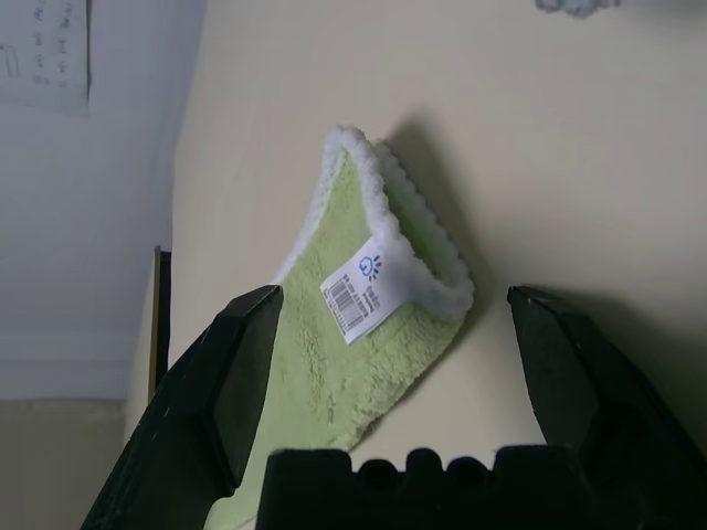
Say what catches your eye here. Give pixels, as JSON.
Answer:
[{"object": "white tag", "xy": [361, 290]}]

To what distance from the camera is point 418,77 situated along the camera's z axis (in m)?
0.209

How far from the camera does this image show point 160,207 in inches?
45.57

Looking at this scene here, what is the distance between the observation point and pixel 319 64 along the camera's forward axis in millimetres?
331

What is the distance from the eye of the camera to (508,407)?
5.50 inches

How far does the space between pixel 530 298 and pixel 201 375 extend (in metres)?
0.080

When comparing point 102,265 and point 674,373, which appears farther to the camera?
point 102,265

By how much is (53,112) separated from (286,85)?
852mm

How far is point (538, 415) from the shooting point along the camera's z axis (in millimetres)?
102

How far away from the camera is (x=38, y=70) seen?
2.996ft

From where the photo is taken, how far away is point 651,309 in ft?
0.347

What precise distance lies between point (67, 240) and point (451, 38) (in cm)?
125.1

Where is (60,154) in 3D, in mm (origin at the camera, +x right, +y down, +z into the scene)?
(-687, -266, 1019)

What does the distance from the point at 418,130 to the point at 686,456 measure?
0.549 ft

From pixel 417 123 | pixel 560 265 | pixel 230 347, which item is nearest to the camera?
pixel 230 347

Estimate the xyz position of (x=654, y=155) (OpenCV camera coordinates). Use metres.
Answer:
(0.077, -0.028, 0.109)

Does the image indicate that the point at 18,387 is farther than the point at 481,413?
Yes

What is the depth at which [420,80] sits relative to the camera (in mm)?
207
